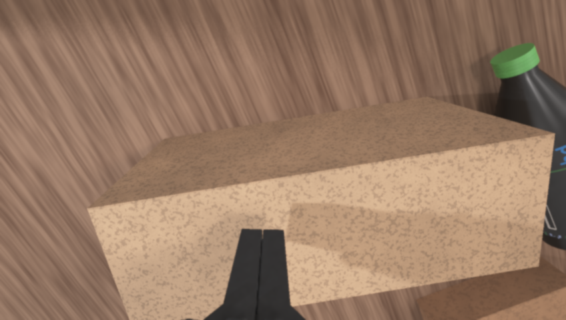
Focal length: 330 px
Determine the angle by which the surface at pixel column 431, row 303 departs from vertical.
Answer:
0 degrees.
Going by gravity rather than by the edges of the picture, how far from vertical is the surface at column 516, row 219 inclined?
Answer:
90 degrees.
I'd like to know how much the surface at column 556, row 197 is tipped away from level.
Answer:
43 degrees.
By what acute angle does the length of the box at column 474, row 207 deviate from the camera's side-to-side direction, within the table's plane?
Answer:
9 degrees.
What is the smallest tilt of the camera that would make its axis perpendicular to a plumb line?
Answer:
71 degrees.
